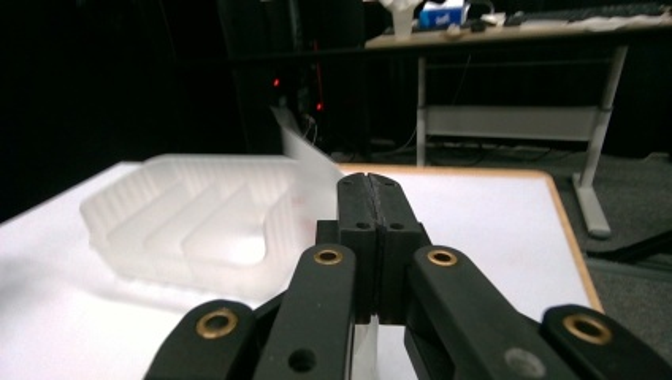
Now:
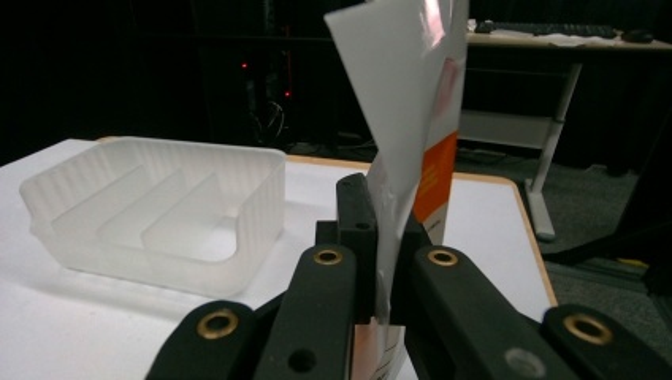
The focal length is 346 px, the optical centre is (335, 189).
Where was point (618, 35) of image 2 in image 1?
[666, 11]
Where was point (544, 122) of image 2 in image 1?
[589, 112]
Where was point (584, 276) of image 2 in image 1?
[647, 275]
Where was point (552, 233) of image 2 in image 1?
[607, 230]
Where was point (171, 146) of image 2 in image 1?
[207, 162]
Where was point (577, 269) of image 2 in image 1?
[639, 268]
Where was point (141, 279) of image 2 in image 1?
[184, 284]
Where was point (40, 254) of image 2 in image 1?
[99, 265]
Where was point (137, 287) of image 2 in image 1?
[180, 292]
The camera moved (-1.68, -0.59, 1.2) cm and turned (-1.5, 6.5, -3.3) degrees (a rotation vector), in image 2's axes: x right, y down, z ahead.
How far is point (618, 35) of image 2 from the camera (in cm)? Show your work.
In image 1: (666, 11)
Lens distortion: small
Without the rotation = (666, 11) rotated by (1.5, -6.5, 3.3) degrees = (610, 34)
Shift in x = 610 − 618 = -8 px, too small to triangulate
Depth by eye ≈ 105.0 cm
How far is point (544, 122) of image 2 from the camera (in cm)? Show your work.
In image 1: (589, 112)
Lens distortion: small
Without the rotation = (589, 112) rotated by (1.5, -6.5, 3.3) degrees = (538, 121)
Shift in x = 538 − 544 = -6 px, too small to triangulate
Depth by eye ≈ 151.6 cm
